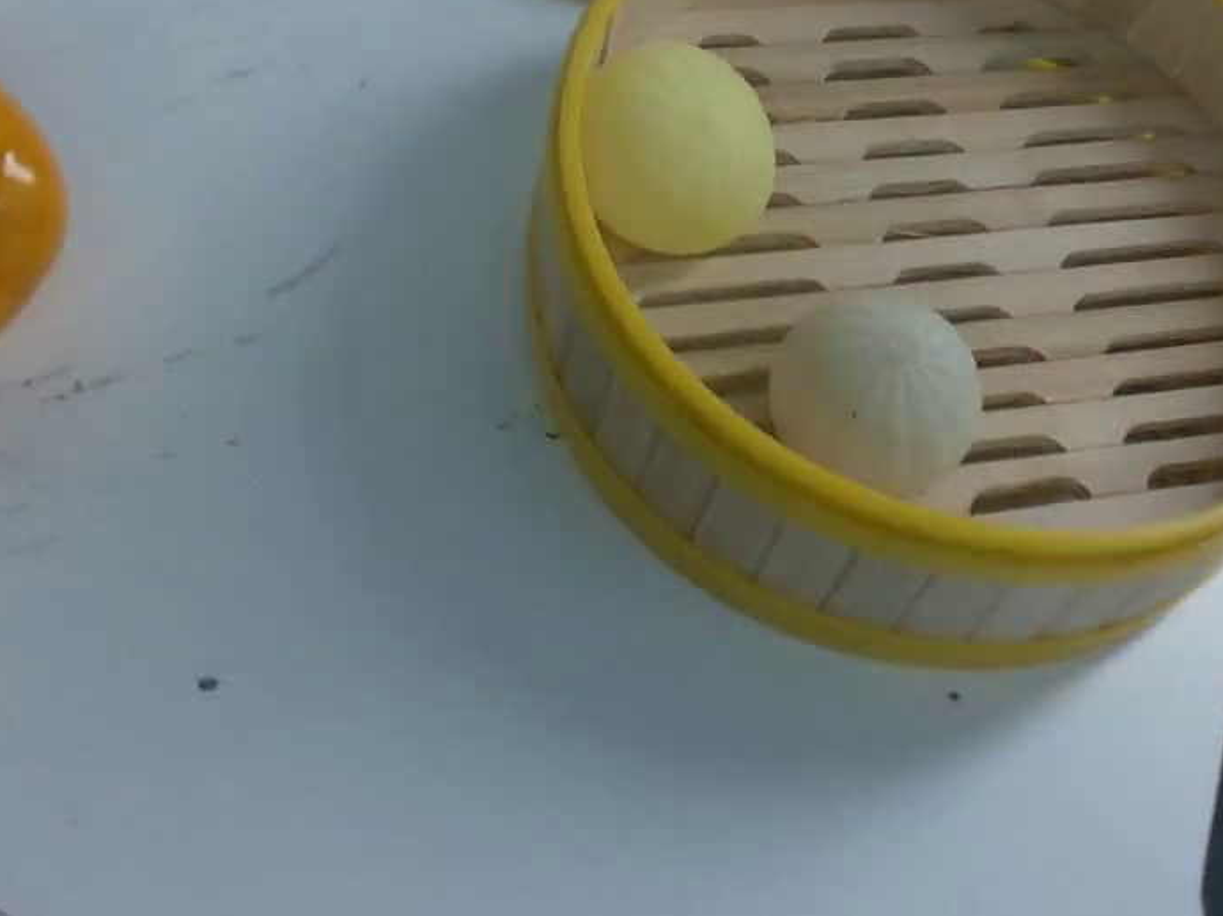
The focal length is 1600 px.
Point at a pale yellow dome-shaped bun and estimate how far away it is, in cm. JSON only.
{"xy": [674, 112], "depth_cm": 39.6}
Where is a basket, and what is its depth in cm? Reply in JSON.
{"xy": [1076, 169], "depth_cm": 46.2}
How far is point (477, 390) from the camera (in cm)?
41.9
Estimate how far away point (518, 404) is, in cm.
41.9
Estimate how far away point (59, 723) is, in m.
0.355
